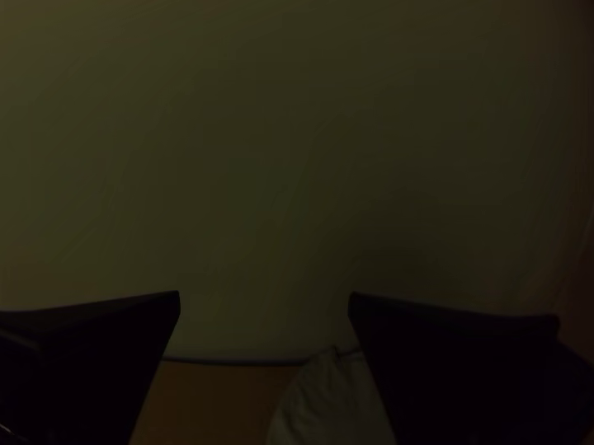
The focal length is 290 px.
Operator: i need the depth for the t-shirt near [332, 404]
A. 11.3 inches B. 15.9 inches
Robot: B.
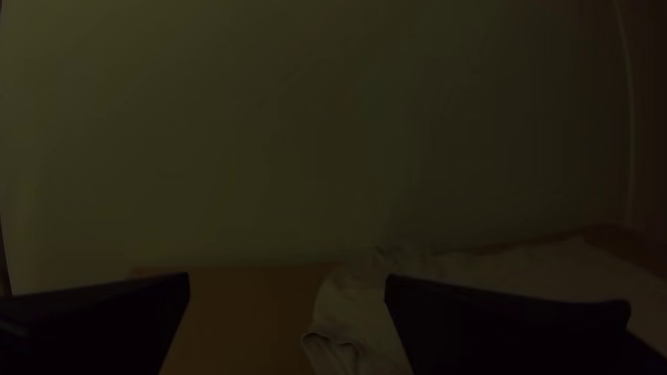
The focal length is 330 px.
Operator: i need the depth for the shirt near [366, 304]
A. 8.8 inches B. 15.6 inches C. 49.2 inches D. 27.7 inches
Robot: B.
